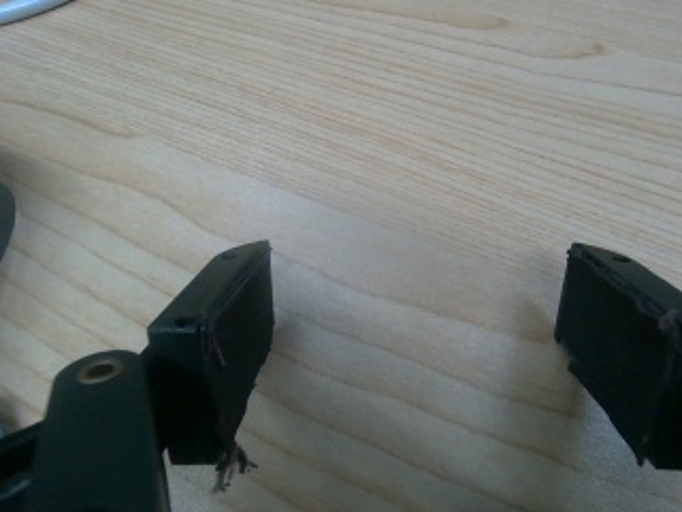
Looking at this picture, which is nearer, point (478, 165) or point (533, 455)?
point (533, 455)

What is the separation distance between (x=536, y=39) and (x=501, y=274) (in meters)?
0.093

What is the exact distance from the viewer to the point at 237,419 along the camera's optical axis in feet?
0.249

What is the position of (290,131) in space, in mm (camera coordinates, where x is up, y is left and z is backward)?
(37, 15, -139)

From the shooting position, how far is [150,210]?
128 mm

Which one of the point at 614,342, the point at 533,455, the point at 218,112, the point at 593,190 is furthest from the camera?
the point at 218,112

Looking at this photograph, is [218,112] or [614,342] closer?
[614,342]

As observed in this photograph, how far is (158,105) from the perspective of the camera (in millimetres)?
147

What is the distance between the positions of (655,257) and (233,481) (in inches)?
4.44

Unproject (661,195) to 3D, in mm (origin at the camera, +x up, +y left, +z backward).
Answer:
(17, -89, -122)

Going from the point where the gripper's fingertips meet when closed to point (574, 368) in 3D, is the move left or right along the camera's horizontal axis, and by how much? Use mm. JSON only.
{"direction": "right", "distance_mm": 35}

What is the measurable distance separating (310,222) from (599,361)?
7.5cm

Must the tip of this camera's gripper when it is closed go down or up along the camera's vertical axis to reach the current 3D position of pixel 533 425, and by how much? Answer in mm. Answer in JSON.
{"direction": "down", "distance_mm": 30}

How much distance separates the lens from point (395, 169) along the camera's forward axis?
0.130 meters

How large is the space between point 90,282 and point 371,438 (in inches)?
3.08

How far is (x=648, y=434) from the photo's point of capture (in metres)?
0.065

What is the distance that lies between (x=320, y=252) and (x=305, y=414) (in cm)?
4.0

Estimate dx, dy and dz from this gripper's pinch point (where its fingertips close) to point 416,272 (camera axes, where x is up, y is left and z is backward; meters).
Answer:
(0.002, -0.003, -0.003)

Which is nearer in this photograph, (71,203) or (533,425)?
(533,425)

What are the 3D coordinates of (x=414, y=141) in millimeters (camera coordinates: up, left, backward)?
(33, -22, -135)

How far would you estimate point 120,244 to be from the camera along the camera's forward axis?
12.3 cm

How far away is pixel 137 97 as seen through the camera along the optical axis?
5.89 inches

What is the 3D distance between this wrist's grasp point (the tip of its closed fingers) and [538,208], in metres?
0.043

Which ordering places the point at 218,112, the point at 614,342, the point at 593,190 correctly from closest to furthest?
the point at 614,342
the point at 593,190
the point at 218,112

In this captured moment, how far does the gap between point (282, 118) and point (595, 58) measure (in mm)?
106

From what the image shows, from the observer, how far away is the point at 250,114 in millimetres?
144

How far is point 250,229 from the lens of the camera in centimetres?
12.3
